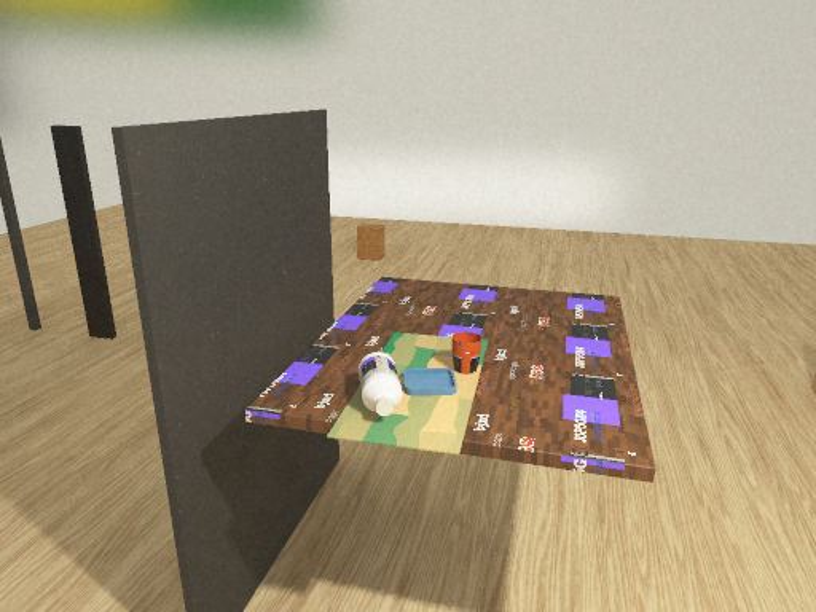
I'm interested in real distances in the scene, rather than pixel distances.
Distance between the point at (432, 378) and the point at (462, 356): 7 centimeters
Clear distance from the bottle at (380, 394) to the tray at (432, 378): 2 centimeters
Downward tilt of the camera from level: 20 degrees
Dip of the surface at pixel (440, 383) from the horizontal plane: 4 degrees
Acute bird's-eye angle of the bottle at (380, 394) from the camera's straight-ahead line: 8 degrees
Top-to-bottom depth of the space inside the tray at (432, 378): 1 centimeter
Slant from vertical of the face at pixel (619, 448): 90 degrees
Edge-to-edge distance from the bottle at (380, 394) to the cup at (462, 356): 13 centimeters
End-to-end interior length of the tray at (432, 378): 9 centimeters
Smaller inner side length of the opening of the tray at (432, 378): 8 centimeters
